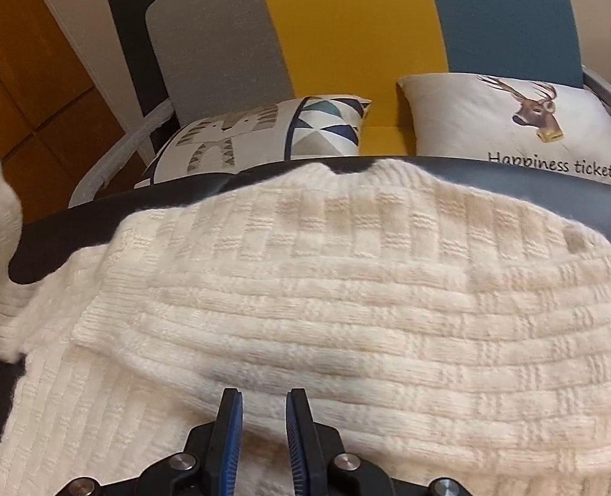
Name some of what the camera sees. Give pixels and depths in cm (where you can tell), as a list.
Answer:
- dark desk (56, 241): 41.5 cm
- sofa (346, 15)
- collar (353, 184): 24.8 cm
- cream knit sweater (324, 311): 16.6 cm

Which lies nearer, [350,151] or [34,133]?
[350,151]

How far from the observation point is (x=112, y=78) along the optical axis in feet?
3.491

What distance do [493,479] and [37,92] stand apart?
1.450m

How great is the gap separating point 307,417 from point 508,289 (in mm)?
127

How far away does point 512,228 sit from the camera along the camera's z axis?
0.631 ft

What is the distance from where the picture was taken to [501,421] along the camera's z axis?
0.105 meters

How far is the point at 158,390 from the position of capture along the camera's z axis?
0.525 ft

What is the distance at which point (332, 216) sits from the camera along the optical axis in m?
0.235

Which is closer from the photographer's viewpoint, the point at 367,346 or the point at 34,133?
the point at 367,346

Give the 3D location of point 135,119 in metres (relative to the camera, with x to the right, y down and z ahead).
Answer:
(-0.700, -0.593, 1.225)

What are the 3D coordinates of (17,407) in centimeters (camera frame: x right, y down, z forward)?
(-23.0, 11.8, 16.6)

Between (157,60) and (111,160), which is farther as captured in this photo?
(157,60)

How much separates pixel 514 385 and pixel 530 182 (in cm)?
20.8

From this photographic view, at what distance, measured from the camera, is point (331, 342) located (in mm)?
152

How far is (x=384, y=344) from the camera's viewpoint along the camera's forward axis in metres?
0.145

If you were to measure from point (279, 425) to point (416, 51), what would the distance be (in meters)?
0.763

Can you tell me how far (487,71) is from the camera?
582mm
